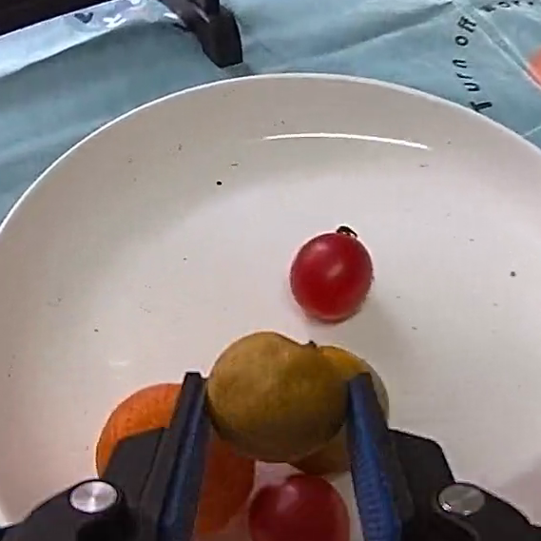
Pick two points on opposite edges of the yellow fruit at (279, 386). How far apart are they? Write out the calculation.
True span ≈ 2.5 cm
Opposite edges: (258, 458), (293, 341)
Span in pixels = √((293 - 258)² + (458 - 341)²) = 122 px
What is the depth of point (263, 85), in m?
0.271
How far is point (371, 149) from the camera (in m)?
0.273
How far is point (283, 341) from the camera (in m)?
0.117
